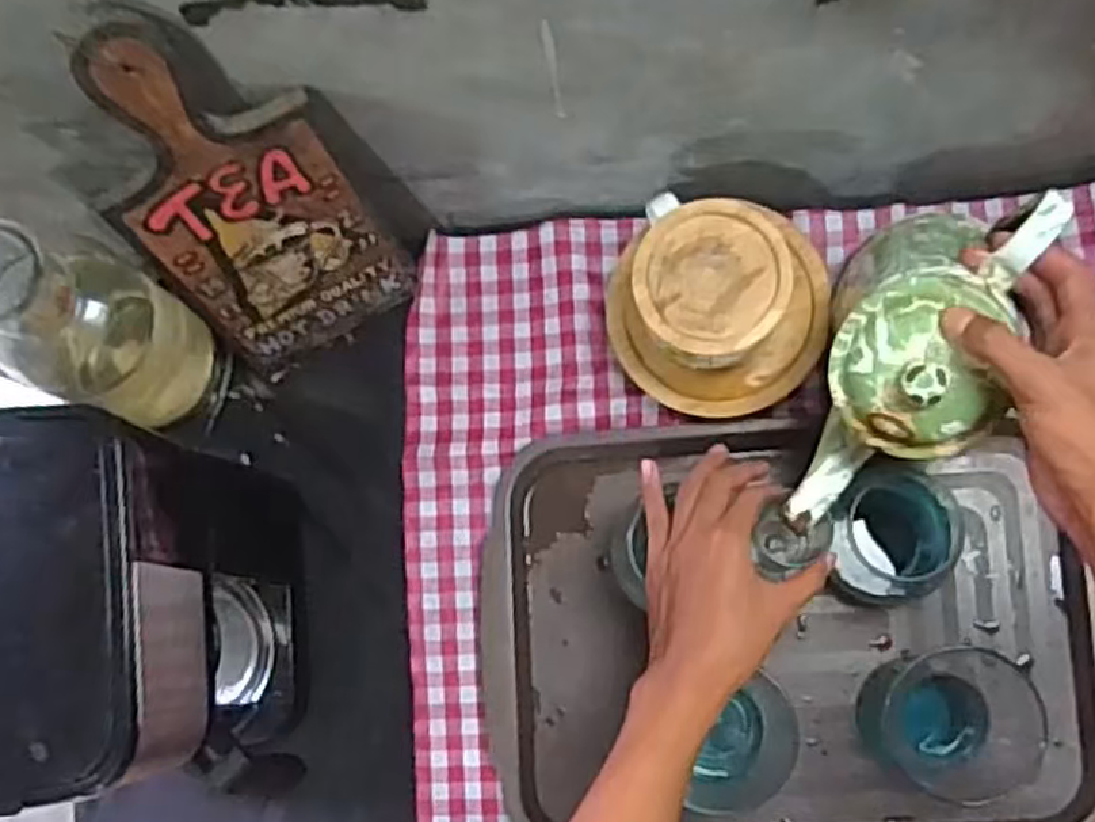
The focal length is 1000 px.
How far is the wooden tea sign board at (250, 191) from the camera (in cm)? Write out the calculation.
Endpoints: (93, 10), (385, 313)
True size ≈ 26.8 cm
Size in pixels = √((385 - 93)² + (313 - 10)²) = 421 px
Distance = focal length × true size / size in pixels = 1000 × 26.8 / 421 = 63.7 cm
